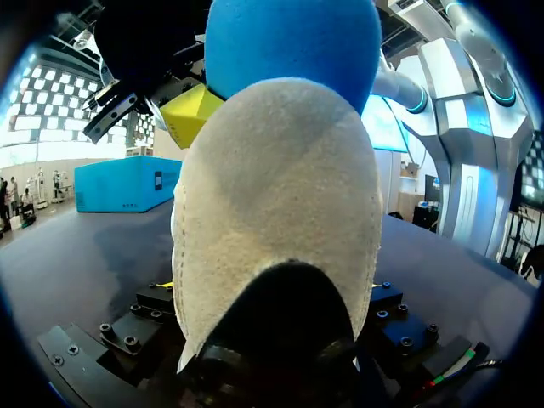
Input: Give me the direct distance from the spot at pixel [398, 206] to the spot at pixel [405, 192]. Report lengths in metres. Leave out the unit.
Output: 0.25
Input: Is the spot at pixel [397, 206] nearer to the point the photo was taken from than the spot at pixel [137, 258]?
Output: no
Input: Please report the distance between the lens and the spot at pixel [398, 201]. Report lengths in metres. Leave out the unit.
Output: 2.39
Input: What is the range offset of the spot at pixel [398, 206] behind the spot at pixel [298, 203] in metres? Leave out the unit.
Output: 2.34
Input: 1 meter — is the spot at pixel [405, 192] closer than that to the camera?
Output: no
